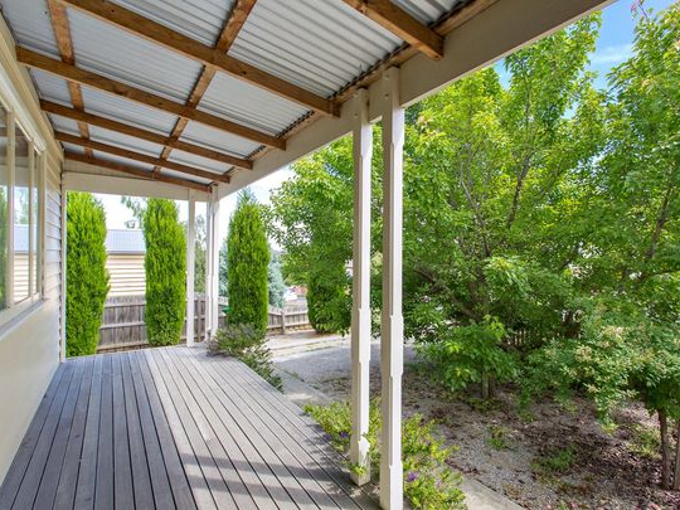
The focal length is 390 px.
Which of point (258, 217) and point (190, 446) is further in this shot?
point (258, 217)

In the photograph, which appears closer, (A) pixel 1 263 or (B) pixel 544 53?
(A) pixel 1 263

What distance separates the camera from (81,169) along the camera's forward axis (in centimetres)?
545

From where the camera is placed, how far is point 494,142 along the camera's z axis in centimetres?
484

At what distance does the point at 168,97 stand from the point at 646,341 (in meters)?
4.77

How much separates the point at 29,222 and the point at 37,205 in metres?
0.45

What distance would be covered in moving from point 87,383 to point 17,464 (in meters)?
1.84

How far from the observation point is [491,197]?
5.32 metres

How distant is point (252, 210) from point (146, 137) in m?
4.17

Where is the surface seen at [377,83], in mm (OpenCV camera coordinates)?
(230, -1063, 2427)

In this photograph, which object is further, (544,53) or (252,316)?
(252,316)

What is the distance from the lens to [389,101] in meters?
2.27

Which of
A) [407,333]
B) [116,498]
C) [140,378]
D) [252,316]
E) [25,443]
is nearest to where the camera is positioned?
[116,498]

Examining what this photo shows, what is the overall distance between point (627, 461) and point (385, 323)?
3.67m

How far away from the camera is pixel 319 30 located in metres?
2.07

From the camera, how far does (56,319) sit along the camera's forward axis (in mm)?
4758

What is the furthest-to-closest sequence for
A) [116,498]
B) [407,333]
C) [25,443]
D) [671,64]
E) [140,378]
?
[407,333]
[140,378]
[671,64]
[25,443]
[116,498]

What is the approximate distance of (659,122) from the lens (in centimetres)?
363

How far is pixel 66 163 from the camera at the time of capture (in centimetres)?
532

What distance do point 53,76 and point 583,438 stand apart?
6313 millimetres

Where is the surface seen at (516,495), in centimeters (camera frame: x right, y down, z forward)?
(154, 209, 340)

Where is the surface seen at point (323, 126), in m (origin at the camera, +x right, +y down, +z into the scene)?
(-0.14, -1.04, 3.17)

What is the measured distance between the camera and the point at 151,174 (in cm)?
594
